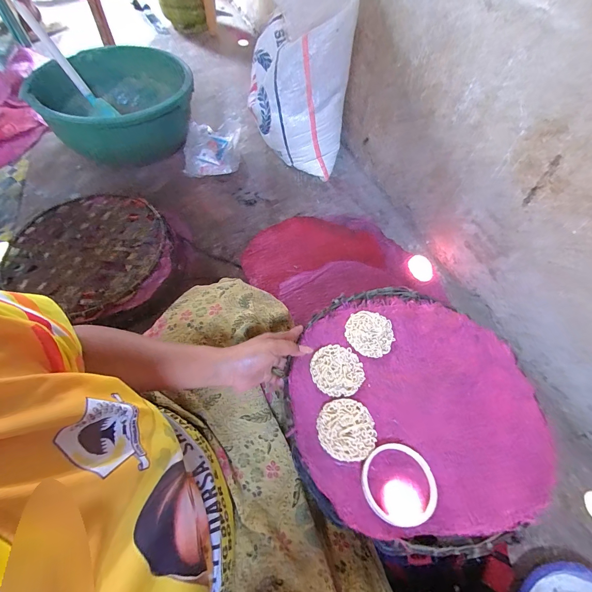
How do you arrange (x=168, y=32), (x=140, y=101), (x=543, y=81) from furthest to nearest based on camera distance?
1. (x=168, y=32)
2. (x=140, y=101)
3. (x=543, y=81)

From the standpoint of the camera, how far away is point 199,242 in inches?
33.83

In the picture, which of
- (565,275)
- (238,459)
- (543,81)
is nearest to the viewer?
(238,459)

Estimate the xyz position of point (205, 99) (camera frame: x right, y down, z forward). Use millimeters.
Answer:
(-336, -732, 1199)

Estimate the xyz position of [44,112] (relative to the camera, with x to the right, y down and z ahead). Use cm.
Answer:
(-63.2, -46.0, 80.7)

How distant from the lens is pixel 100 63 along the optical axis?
1.015m

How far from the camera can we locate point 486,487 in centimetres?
40.0

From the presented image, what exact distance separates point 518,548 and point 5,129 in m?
1.684

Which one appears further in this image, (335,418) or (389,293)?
(389,293)

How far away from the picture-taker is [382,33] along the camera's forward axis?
82.5 centimetres

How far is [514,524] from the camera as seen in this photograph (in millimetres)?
373

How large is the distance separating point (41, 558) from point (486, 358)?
538 mm

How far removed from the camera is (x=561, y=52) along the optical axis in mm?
483

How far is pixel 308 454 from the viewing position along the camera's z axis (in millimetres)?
400

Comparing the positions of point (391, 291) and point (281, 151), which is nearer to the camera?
point (391, 291)

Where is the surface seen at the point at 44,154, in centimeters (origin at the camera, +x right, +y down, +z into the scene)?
(-75.9, -42.8, 97.0)

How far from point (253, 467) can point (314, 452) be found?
0.386 feet

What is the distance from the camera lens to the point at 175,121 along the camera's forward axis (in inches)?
35.20

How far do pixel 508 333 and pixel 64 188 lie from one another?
1223 mm

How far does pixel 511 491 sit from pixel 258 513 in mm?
325

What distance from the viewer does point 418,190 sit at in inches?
34.32

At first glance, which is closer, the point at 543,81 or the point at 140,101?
the point at 543,81

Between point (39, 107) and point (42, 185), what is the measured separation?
214mm
